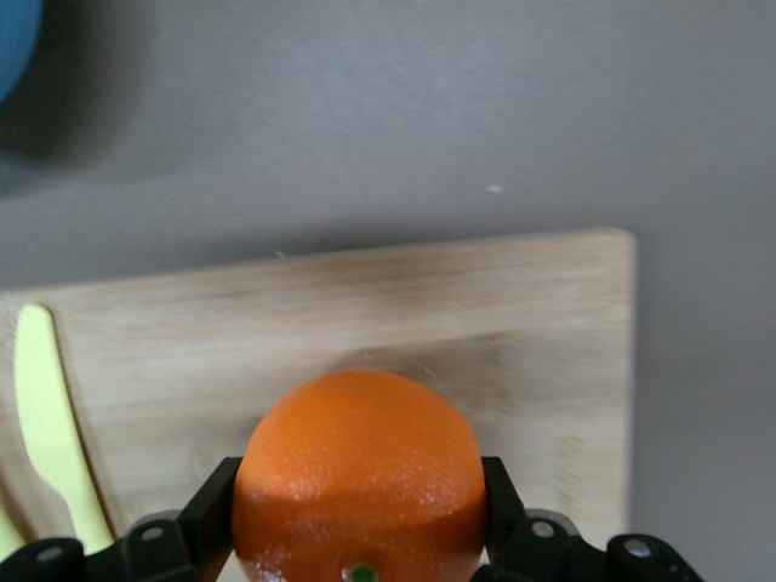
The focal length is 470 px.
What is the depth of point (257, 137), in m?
0.177
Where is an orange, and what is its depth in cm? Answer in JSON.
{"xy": [359, 485], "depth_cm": 11.3}
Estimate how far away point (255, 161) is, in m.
0.179
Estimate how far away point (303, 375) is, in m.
0.185
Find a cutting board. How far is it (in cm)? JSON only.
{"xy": [513, 326], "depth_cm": 18.3}
